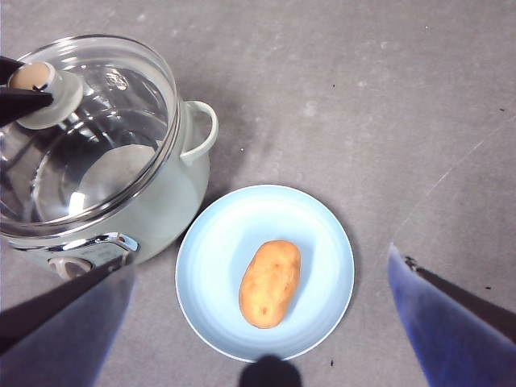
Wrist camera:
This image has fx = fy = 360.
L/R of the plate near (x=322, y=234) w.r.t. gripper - right
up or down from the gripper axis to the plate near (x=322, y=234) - down
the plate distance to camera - 43.5 cm
